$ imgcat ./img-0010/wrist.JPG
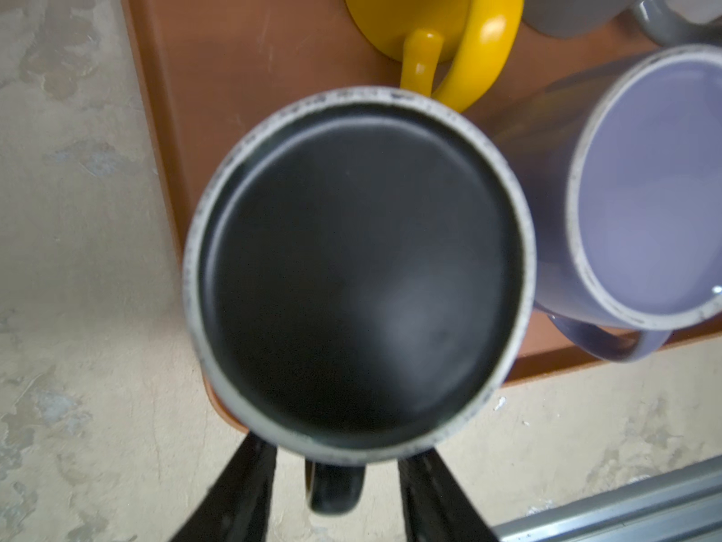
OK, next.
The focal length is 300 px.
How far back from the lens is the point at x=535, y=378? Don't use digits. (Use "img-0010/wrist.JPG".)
Seven inches.
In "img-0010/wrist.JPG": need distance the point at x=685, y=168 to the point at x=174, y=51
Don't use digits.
Eight inches.
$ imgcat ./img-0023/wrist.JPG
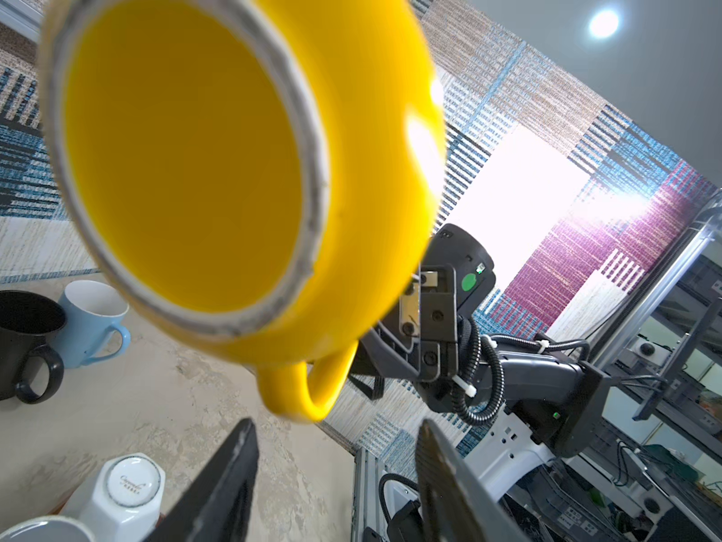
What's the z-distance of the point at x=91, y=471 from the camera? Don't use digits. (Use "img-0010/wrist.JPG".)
Six inches.
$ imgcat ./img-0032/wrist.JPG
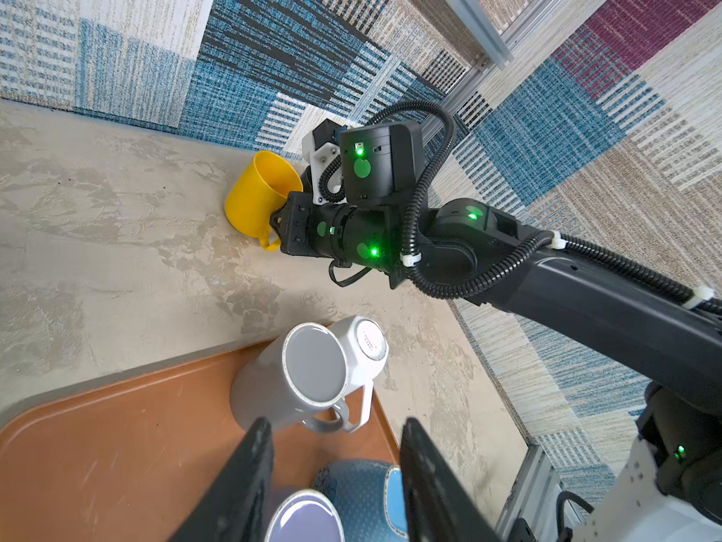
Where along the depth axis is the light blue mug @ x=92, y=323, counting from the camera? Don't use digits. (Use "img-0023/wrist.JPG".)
Sixteen inches.
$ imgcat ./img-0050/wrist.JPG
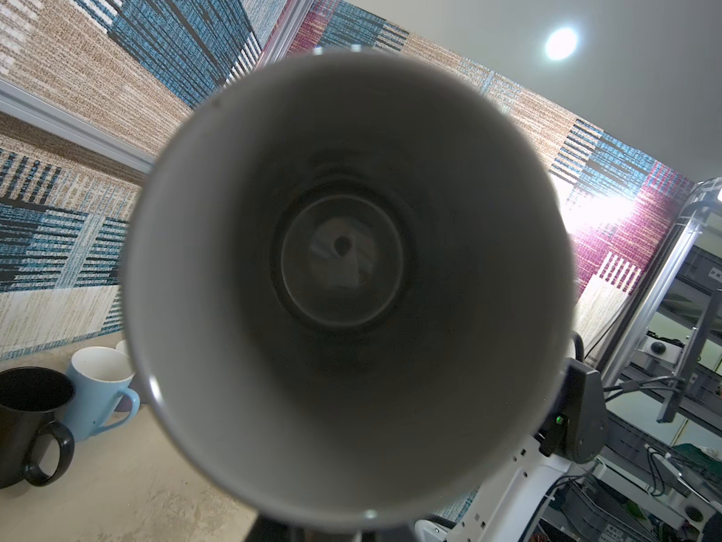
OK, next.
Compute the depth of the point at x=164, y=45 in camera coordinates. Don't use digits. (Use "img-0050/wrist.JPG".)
Nineteen inches.
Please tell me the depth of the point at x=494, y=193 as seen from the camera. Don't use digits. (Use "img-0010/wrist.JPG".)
Three inches.
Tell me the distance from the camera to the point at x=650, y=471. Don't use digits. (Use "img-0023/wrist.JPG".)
Twenty-five inches.
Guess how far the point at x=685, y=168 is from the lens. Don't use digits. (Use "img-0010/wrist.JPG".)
Four inches.
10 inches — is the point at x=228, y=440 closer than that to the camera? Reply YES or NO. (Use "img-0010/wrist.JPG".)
YES.
